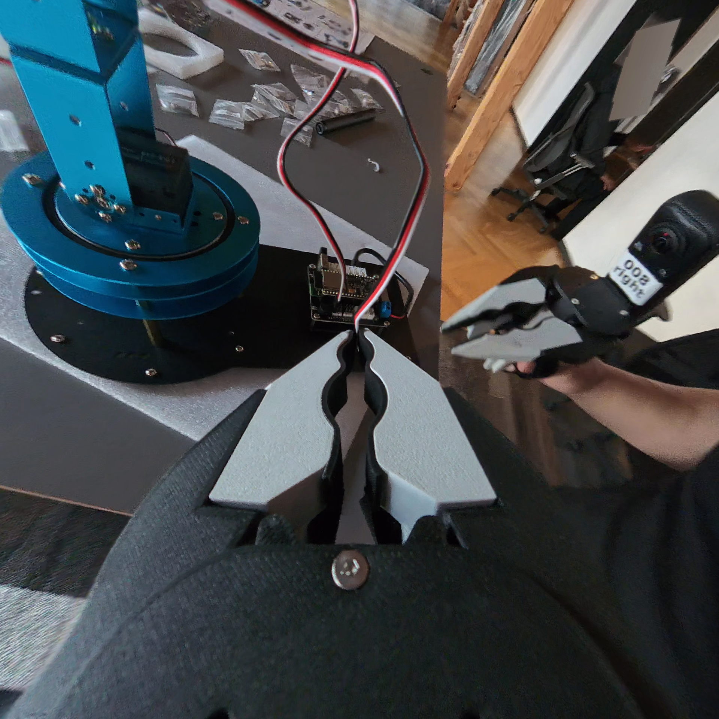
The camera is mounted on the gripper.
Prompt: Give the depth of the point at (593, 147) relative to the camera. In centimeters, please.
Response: 248.1 cm

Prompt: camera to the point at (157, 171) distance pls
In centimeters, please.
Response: 15.1 cm

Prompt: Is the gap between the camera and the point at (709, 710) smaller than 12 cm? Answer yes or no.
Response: no

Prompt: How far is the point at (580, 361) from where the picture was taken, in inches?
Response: 9.0 in

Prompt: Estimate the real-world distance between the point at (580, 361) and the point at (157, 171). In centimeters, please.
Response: 29.6 cm

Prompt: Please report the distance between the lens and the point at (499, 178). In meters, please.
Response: 3.605 m

